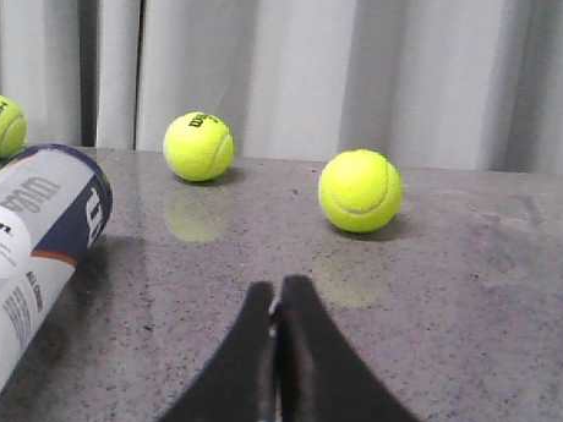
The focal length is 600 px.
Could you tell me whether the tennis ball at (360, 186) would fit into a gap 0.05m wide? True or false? False.
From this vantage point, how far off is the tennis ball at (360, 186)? Approximately 466mm.
